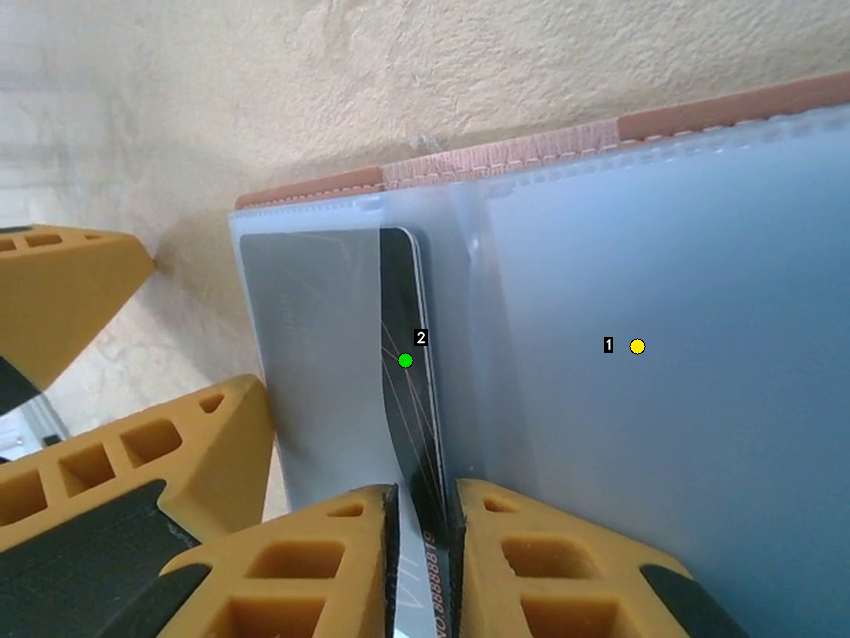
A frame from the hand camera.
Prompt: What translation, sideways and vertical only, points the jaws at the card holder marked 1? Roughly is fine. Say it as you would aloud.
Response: three centimetres right; four centimetres up

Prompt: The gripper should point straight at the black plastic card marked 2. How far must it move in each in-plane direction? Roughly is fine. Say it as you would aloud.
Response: zero centimetres left; two centimetres up

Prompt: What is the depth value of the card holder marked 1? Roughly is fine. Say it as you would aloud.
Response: seven centimetres

